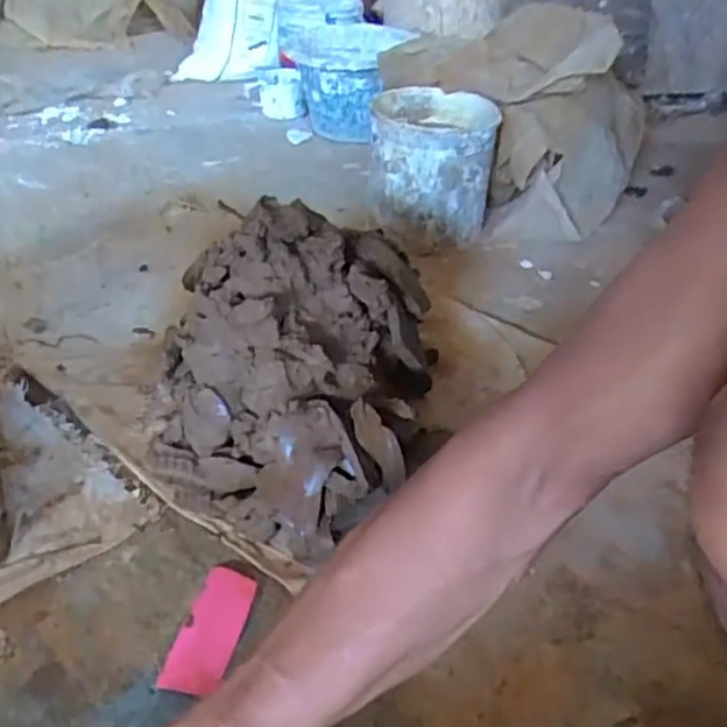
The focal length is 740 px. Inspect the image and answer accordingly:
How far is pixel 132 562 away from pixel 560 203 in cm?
74.6

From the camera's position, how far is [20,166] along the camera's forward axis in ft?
4.054

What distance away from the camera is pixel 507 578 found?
386 millimetres

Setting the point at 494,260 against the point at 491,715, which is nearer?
the point at 491,715

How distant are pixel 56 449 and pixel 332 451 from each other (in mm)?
293

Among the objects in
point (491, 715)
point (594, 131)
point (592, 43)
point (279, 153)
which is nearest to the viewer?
point (491, 715)

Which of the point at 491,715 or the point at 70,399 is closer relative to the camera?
the point at 491,715

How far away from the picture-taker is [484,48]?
1.115 m

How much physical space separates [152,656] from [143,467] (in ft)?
0.653

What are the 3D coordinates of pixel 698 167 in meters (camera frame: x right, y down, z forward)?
(0.558, -0.327, 1.237)

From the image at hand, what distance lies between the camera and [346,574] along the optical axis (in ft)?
1.233

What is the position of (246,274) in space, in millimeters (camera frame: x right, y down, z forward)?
(-102, -78, 648)

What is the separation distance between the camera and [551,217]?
3.446 ft

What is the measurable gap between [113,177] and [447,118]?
1.812ft

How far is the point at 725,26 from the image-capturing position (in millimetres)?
1528

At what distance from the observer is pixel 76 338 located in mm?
861

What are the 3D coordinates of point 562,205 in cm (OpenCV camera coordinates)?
(28.1, -22.3, 104.9)

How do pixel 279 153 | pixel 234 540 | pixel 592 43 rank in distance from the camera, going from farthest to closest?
pixel 279 153 > pixel 592 43 > pixel 234 540

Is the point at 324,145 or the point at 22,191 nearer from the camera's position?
the point at 22,191

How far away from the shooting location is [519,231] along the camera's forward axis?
1.062 metres

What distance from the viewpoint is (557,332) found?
0.874 m

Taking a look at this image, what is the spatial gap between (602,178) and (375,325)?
59.8cm

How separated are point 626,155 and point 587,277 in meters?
0.270
